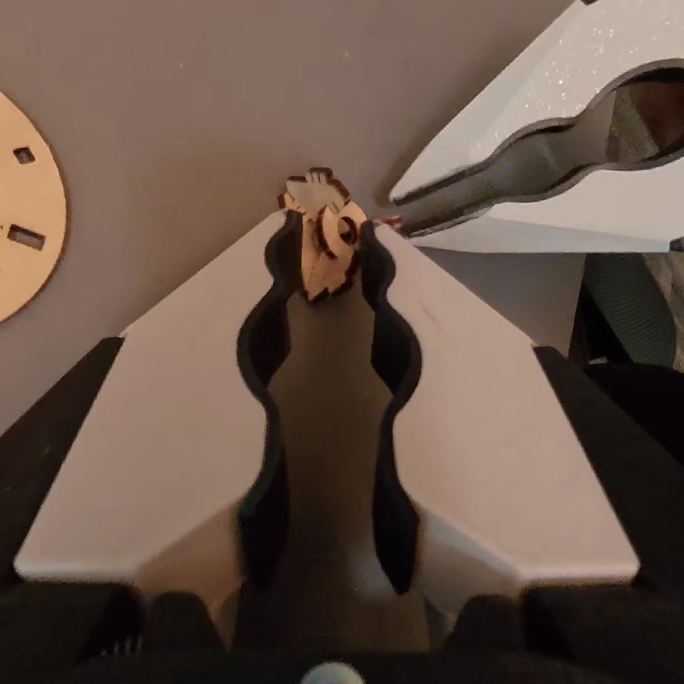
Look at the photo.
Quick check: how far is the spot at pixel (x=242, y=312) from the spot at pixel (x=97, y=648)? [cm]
5.3 cm.
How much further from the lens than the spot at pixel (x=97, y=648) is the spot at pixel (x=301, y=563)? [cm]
8.4 cm.
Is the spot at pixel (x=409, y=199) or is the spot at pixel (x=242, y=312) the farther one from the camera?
The spot at pixel (x=409, y=199).
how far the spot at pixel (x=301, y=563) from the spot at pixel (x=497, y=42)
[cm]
22.8 cm.
